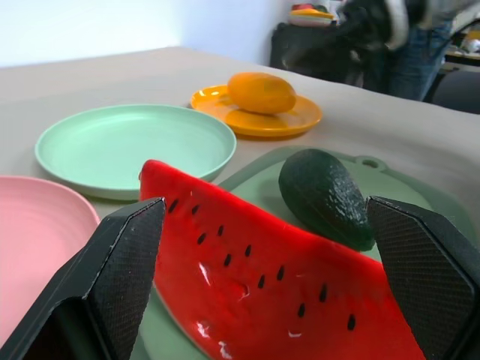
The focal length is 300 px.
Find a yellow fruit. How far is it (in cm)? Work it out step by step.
Position in the image: (260, 93)
Edges: (228, 93), (295, 93)
Size in the image = 295 - 228 = 67 px
Physical size: about 9.5 cm
Distance from the camera = focal length * physical size / size in the image = 300 * 9.5 / 67 = 42.5 cm
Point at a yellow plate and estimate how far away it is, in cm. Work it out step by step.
Position in the image: (212, 100)
Edges: (191, 104), (318, 121)
Size in the image = sqrt((318 - 191)^2 + (121 - 104)^2) = 128 px
Physical size: about 18.1 cm
Distance from the camera = focal length * physical size / size in the image = 300 * 18.1 / 128 = 42.4 cm
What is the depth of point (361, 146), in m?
0.385
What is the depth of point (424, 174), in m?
0.330
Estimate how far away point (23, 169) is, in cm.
27.8
